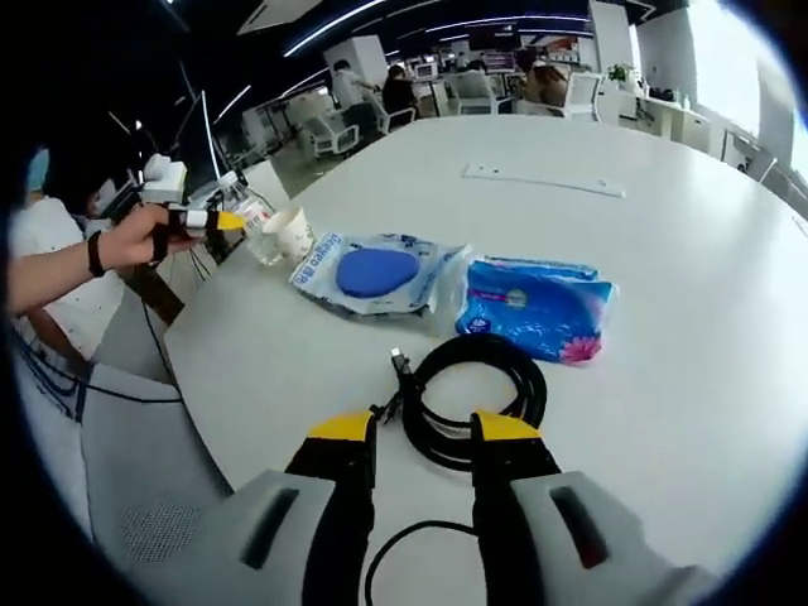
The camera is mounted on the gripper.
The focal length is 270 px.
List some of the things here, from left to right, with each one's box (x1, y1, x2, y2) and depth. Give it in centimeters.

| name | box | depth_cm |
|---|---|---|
| clear plastic bottle | [218, 172, 282, 266] | 32.2 |
| paper cup | [263, 207, 316, 265] | 31.1 |
| white wet wipes pack | [290, 232, 471, 319] | 27.0 |
| white office chair | [304, 116, 360, 158] | 260.0 |
| white office chair | [369, 95, 417, 135] | 239.8 |
| coiled black cable | [375, 333, 547, 472] | 16.2 |
| white office chair | [449, 71, 513, 115] | 194.2 |
| blue tissue pack | [456, 258, 616, 365] | 20.7 |
| white plastic strip | [462, 163, 626, 198] | 44.9 |

